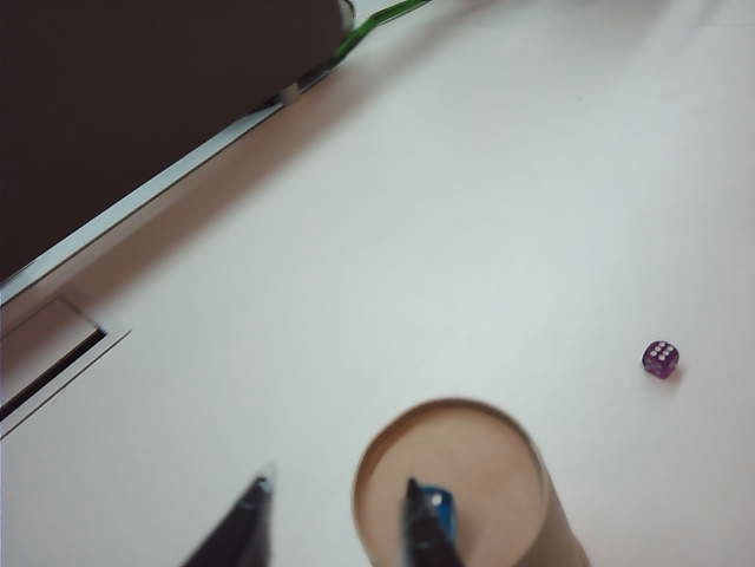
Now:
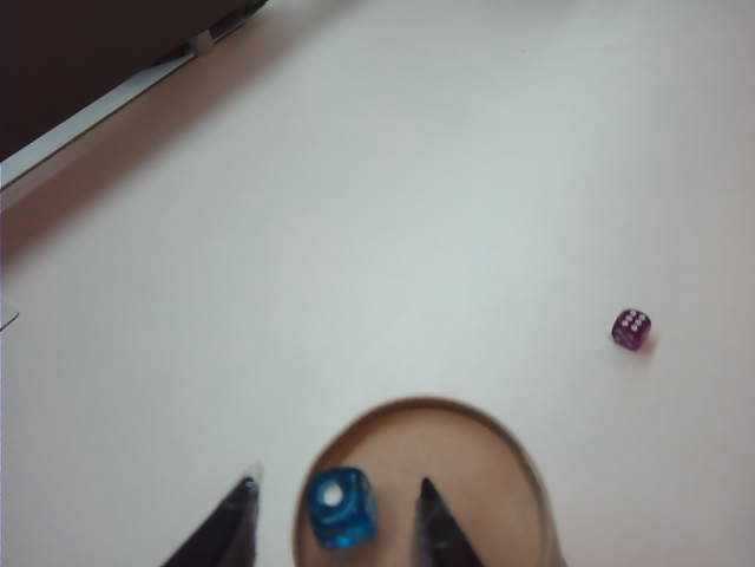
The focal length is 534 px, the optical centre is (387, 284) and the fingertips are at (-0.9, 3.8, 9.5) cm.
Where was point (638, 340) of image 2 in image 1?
[666, 369]
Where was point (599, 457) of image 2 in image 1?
[622, 471]
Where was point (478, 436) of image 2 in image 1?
[497, 429]
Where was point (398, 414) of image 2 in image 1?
[432, 412]
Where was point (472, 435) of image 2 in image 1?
[492, 428]
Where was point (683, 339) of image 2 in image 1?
[711, 370]
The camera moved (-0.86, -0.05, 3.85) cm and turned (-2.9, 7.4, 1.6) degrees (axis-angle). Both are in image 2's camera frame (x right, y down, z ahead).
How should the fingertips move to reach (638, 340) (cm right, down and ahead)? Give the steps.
Same point in image 1: (666, 369)
Lens distortion: small
With the camera's turn undone = (666, 369) rotated by (2.9, -7.4, -1.6) degrees = (584, 331)
Shift in x = 584 - 638 = -54 px
Pixels from centre = 584 - 387 = 197 px
Depth = (focal length * move right - pixels from centre * move ahead) / shift = (534 * (-0.86) - 197 * 3.85) / (-54) = (-459.24 - 758.45) / (-54) = -1217.69 / (-54) = 22.5 cm
Right of the camera = (x - centre x) * depth / focal length = (638 - 387) * 22.5 / 534 = 10.6 cm
Down from the camera = (y - centre y) * depth / focal length = (340 - 284) * 22.5 / 534 = 2.4 cm
Offset = (right, down, depth) - fingertips = (10.6, 2.4, 22.5) - (-0.9, 3.8, 9.5) = (11.5, -1.4, 13.0) cm
Between the fingers? no
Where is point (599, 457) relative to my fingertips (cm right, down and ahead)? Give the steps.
Same point in image 1: (622, 471)
Lens distortion: small
With the camera's turn undone = (622, 471) rotated by (2.9, -7.4, -1.6) degrees = (545, 428)
Shift in x = 545 - 599 = -54 px
Pixels from centre = 545 - 387 = 158 px
Depth = (focal length * move right - pixels from centre * move ahead) / shift = (534 * (-0.86) - 158 * 3.85) / (-54) = (-459.24 - 608.3) / (-54) = -1067.54 / (-54) = 19.8 cm
Right of the camera = (x - centre x) * depth / focal length = (599 - 387) * 19.8 / 534 = 7.9 cm
Down from the camera = (y - centre y) * depth / focal length = (457 - 284) * 19.8 / 534 = 6.4 cm
Offset = (right, down, depth) - fingertips = (7.9, 6.4, 19.8) - (-0.9, 3.8, 9.5) = (8.8, 2.6, 10.3) cm
Between the fingers? no
